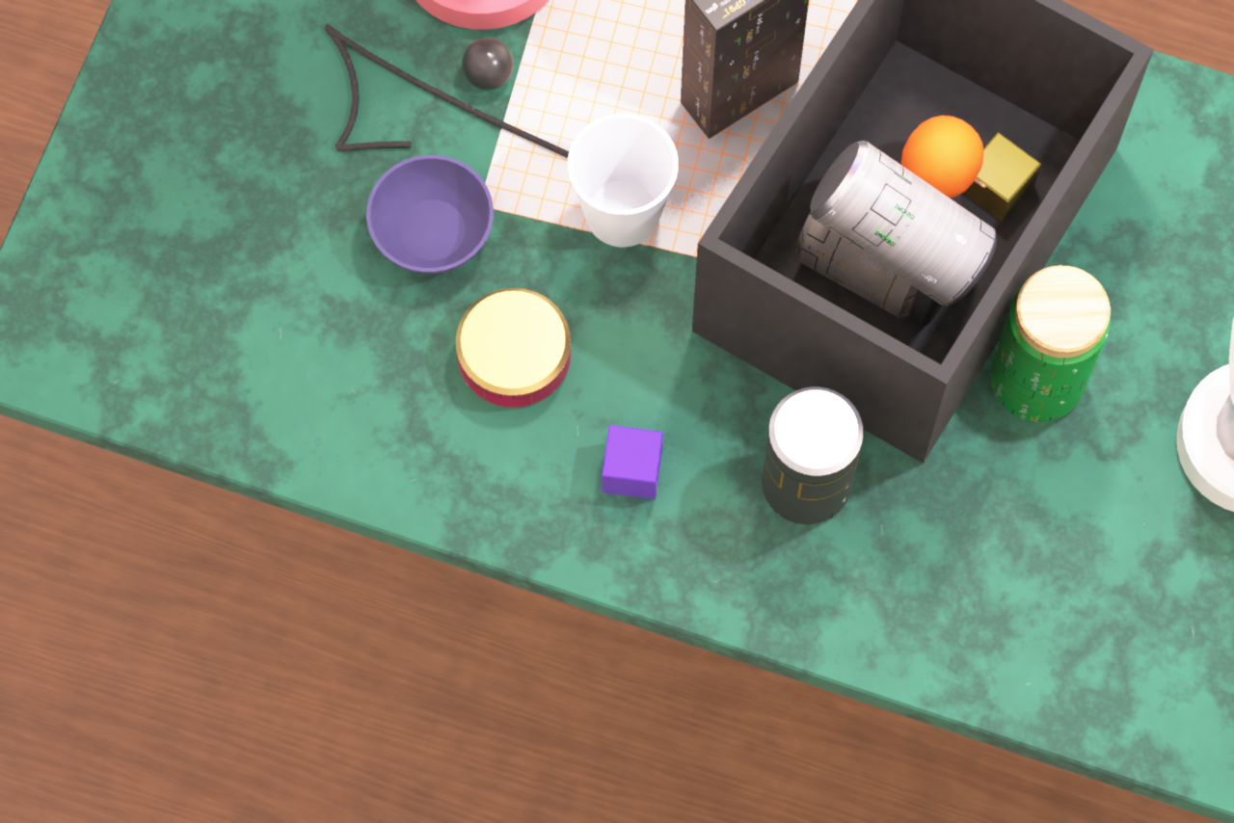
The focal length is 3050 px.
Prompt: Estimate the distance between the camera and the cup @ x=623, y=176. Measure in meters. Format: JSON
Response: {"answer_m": 2.32}

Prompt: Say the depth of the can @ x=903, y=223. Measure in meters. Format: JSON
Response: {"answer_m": 2.13}

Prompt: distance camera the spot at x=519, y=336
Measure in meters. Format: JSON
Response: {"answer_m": 2.25}

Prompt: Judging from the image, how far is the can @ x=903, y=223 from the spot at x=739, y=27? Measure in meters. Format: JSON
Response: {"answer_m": 0.19}

